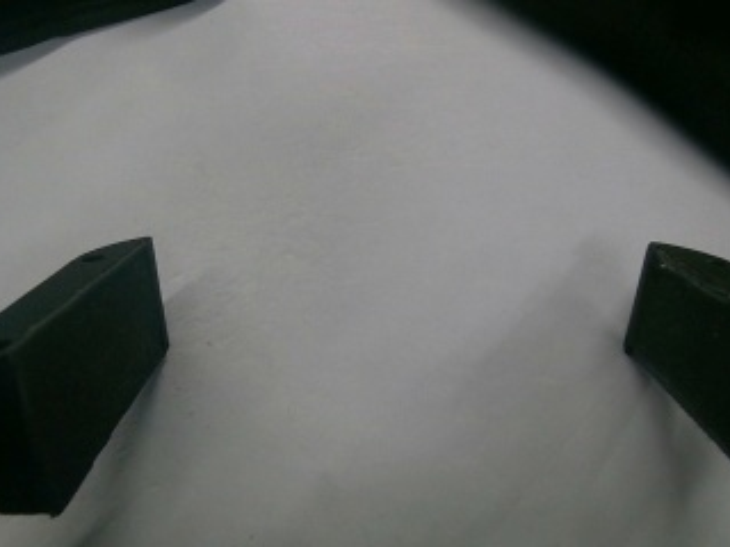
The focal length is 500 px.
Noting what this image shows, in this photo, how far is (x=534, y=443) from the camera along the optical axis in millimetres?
91

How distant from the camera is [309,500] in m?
0.09

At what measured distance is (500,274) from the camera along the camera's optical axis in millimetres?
106

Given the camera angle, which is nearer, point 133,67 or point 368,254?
point 368,254

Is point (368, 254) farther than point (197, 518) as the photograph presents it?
Yes

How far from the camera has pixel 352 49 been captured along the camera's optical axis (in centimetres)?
13.2

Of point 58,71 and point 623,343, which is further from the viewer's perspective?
point 58,71

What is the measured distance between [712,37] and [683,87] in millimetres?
15

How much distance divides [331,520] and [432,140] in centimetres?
8.6

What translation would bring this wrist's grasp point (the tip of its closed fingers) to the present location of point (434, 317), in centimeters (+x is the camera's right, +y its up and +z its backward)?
(0.4, -0.7, 1.0)

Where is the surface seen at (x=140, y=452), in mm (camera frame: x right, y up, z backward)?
(-41, -32, -89)

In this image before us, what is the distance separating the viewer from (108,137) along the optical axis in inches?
4.65

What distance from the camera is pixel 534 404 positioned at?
0.310 ft

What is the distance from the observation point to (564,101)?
0.13 meters

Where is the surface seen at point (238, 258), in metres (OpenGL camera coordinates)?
(-0.027, 0.003, -0.106)

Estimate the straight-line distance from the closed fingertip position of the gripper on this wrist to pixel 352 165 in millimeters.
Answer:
31

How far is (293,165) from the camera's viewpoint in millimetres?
116

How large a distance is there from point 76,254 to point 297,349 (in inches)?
2.04

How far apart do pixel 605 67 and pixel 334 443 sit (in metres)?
0.12

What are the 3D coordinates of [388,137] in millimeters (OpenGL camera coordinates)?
(6, 33, -120)

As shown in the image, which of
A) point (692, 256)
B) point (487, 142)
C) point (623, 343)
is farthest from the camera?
point (487, 142)

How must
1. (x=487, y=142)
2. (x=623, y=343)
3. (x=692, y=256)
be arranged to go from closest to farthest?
1. (x=692, y=256)
2. (x=623, y=343)
3. (x=487, y=142)

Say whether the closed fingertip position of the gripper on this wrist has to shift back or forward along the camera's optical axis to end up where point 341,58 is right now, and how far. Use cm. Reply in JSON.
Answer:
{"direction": "forward", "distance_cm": 1.9}

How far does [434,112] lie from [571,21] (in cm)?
5.2

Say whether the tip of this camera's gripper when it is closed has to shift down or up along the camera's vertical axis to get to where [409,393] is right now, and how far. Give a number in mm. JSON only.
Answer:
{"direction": "down", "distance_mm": 21}

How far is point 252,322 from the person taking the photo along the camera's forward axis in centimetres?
10.0

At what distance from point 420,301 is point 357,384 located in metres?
0.02
